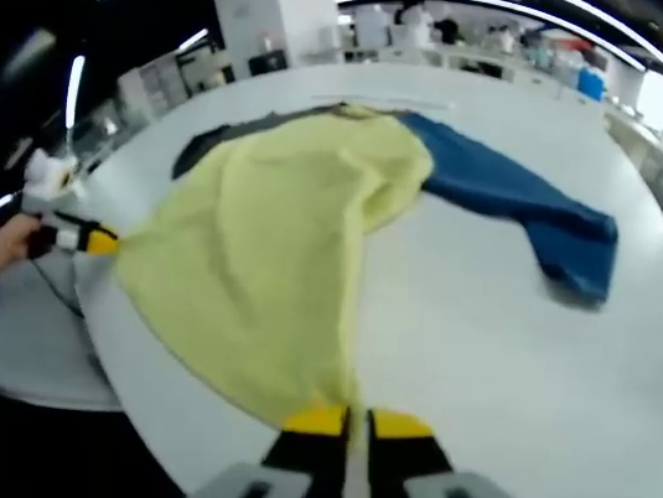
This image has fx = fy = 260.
Question: Is it the case that the spot at column 514, row 276 lies farther from the camera than the spot at column 519, row 162?
Answer: No.

Question: Is it the case that the spot at column 528, row 471 lies farther from the camera than the spot at column 228, row 401?
Answer: No.

Question: Is it the case that the spot at column 472, row 323 lies farther from the camera than the spot at column 460, row 92?
Answer: No.

Question: camera to the spot at column 286, row 271 distance pls
In centimeters, please. Leave out the unit.
Answer: 17.8

Question: Not the pixel distance, the real one: how far is the spot at column 286, row 271 from the spot at column 514, row 276 (centimeters)? Leave out the unit.
Answer: 15.9

